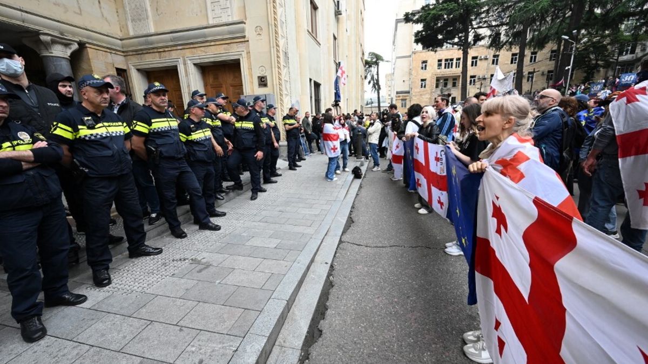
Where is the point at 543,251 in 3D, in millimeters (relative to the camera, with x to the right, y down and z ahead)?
(972, 308, 1222)

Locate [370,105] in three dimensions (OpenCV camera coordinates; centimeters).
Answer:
(1316, -2160, 7775)

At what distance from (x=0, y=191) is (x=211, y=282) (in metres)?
1.82

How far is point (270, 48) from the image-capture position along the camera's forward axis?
975 centimetres

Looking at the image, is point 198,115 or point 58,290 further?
point 198,115

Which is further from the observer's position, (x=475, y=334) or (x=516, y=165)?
(x=475, y=334)

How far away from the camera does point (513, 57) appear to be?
5406 cm

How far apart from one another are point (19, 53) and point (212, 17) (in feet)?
20.0

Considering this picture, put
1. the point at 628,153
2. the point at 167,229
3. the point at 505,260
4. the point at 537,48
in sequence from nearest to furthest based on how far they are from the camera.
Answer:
the point at 505,260 → the point at 628,153 → the point at 167,229 → the point at 537,48

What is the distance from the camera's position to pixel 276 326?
2.37 m

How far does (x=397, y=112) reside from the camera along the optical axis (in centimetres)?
975

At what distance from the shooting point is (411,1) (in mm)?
62625

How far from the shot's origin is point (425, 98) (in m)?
61.9

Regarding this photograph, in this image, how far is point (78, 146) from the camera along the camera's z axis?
9.19ft

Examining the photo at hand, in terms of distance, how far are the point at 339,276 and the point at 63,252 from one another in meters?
2.76

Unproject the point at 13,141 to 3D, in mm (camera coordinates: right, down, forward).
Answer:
(-2450, -319, 2176)

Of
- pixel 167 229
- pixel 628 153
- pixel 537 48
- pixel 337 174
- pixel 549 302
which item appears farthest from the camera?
pixel 537 48

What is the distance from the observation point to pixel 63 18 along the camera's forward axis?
26.1 feet

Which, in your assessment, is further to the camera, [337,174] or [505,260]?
[337,174]

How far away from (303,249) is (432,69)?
217 ft

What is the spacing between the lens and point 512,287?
150cm

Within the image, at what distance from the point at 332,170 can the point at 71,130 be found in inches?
220

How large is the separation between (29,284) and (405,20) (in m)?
36.6
